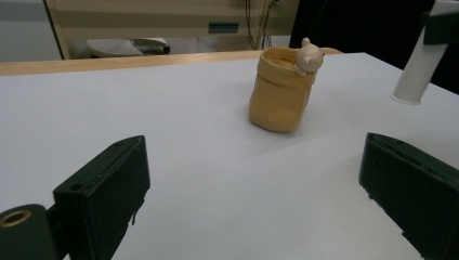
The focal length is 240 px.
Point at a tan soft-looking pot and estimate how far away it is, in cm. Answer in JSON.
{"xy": [280, 92], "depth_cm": 25.3}
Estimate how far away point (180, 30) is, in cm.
139.6
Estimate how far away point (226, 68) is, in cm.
41.2
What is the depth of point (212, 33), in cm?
147.5
